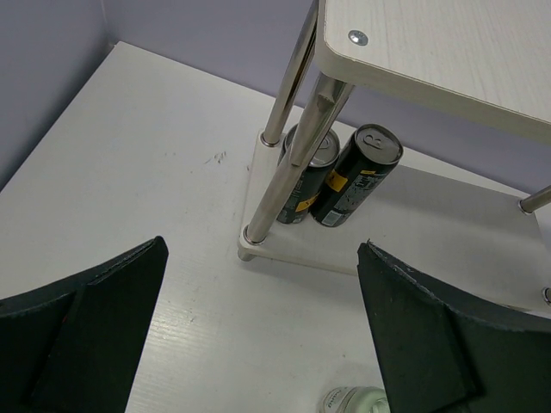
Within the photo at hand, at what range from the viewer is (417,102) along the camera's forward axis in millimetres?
199

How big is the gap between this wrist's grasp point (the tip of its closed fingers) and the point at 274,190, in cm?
17.7

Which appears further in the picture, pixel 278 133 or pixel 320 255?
pixel 278 133

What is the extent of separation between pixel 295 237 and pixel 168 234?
0.176 metres

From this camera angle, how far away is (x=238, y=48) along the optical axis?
1.886 ft

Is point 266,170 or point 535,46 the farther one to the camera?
point 266,170

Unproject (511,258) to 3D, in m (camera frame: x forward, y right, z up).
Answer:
(0.520, 0.371, -0.078)

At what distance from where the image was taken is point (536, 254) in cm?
53.8

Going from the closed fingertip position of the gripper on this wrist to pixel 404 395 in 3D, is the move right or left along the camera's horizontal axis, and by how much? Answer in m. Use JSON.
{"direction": "right", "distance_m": 0.043}

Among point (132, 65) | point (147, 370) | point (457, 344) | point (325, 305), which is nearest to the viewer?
point (457, 344)

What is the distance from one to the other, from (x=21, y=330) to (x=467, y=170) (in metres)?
0.767

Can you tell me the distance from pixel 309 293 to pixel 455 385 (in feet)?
1.369

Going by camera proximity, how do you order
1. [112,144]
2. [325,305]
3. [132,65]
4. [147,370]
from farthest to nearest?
[132,65] → [112,144] → [325,305] → [147,370]

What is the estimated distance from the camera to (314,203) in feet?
1.427

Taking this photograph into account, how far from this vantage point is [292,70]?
0.390 metres

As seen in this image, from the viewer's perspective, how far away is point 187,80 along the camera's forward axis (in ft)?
1.983

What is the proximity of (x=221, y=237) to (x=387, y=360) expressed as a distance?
15.32 inches

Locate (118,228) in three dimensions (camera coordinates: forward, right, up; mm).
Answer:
(452, -210, -27)

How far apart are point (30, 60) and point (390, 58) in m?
0.468

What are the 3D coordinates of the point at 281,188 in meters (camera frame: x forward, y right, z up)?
(0.314, 0.006, 0.019)

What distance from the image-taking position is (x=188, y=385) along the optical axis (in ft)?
1.277

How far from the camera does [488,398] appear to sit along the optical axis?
2.47 inches

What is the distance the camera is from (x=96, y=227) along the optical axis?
445 millimetres

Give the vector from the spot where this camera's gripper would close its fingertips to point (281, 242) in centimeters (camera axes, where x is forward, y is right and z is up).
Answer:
(28.3, 1.6, -2.5)

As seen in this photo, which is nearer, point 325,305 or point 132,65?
point 325,305

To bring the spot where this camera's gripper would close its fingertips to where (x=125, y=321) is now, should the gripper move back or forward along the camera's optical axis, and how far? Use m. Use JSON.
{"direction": "back", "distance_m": 0.039}

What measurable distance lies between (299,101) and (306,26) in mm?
285
